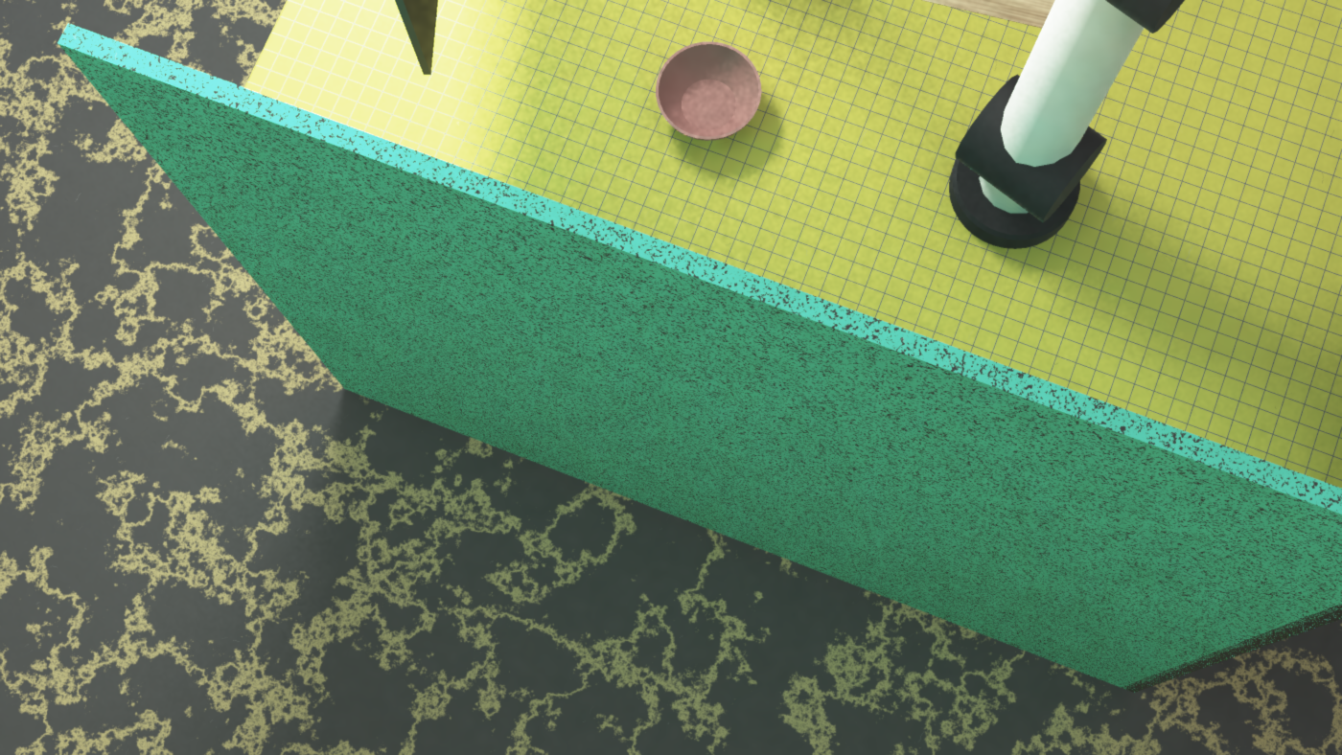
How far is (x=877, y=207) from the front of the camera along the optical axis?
1.818 m

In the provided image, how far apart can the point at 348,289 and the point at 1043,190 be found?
790mm

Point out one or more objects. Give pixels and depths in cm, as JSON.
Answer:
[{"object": "bowl", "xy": [708, 90], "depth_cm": 185.2}]

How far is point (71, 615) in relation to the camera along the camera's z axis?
256.3 centimetres

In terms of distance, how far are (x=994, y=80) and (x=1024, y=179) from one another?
0.220 m

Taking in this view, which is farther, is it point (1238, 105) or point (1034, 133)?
point (1238, 105)

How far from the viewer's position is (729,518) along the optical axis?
2.423 m

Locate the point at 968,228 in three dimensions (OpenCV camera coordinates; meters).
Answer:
(0.307, -0.154, 1.799)

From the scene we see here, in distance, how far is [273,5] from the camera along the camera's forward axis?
2809 millimetres

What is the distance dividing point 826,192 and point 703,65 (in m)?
0.190

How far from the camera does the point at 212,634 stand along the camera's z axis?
2.550 meters

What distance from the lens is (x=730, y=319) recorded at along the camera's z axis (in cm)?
150.3

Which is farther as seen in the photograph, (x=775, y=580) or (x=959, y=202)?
(x=775, y=580)

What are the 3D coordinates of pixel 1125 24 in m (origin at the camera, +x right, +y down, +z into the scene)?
(0.370, -0.287, 1.418)

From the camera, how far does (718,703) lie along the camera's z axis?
2505 millimetres

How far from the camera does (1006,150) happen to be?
1.668 meters

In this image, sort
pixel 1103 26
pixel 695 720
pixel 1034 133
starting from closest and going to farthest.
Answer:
1. pixel 1103 26
2. pixel 1034 133
3. pixel 695 720

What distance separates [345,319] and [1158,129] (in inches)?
38.68
